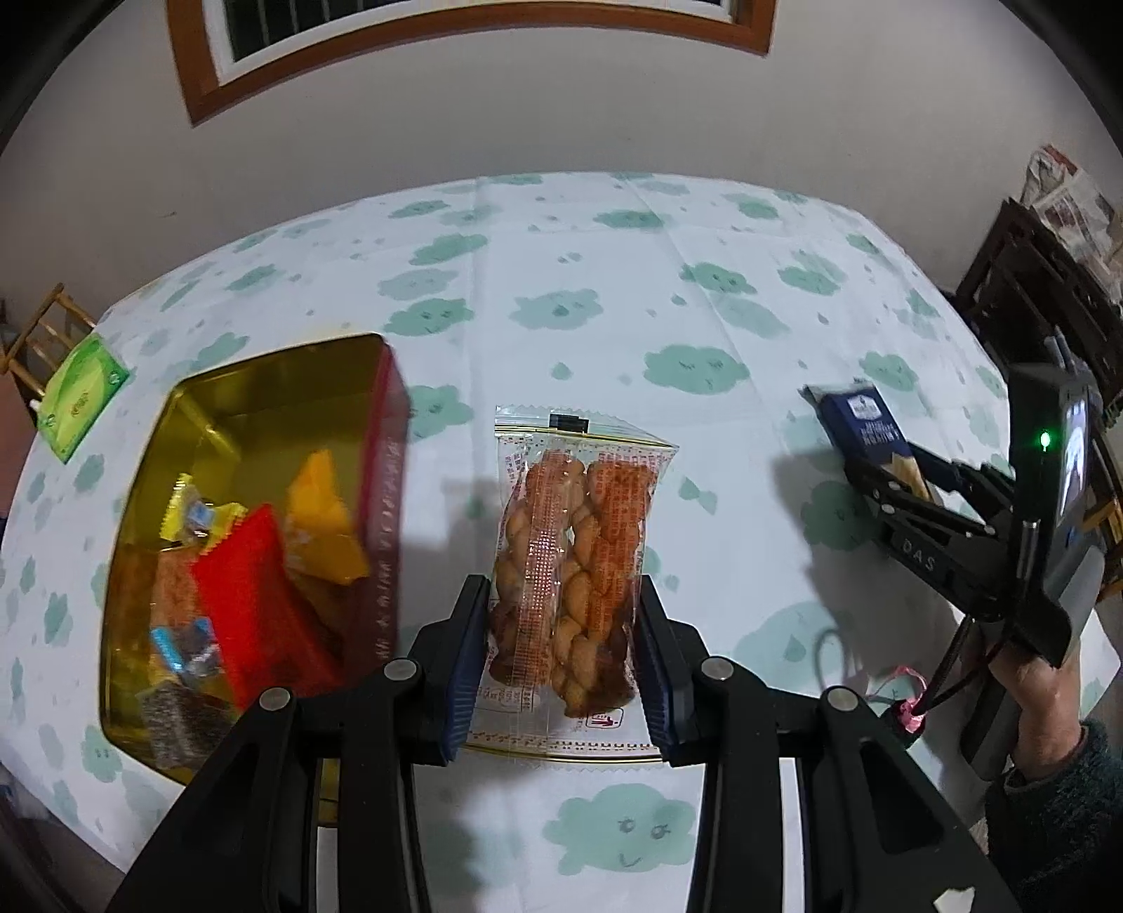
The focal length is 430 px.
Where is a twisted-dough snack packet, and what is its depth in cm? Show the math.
Position in the image: (579, 483)
Edge pixels: (495, 559), (639, 573)
Size in the image = sqrt((639 - 495)^2 + (573 - 559)^2) = 145 px
Real size: about 3.8 cm
Depth = focal length * real size / size in the image = 430 * 3.8 / 145 = 11.3 cm
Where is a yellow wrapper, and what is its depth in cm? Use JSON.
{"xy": [321, 546], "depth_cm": 14.6}
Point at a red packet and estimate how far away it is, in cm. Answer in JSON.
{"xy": [267, 635], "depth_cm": 14.1}
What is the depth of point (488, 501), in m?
0.217
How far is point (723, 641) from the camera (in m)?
0.181
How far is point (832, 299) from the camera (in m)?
0.320
